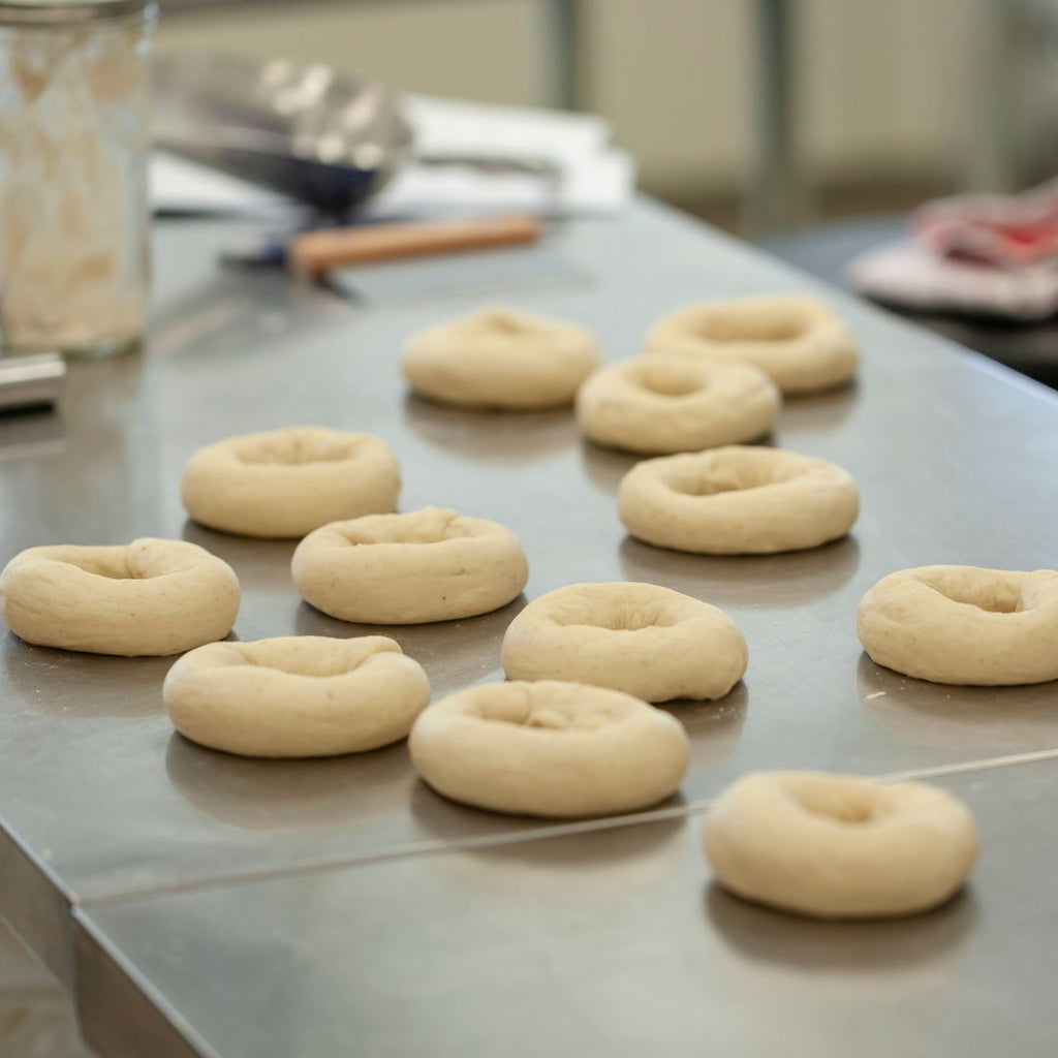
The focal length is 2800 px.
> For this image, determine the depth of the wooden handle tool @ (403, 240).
It's roughly 152.2 centimetres from the lens.
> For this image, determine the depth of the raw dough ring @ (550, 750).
It's roughly 91.9 centimetres from the lens.
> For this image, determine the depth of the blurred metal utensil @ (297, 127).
It's roughly 159.5 centimetres from the lens.
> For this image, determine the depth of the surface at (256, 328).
It's roughly 142.2 centimetres from the lens.
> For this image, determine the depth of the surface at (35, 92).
It's roughly 129.1 centimetres from the lens.
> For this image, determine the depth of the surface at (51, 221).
It's roughly 130.8 centimetres from the lens.
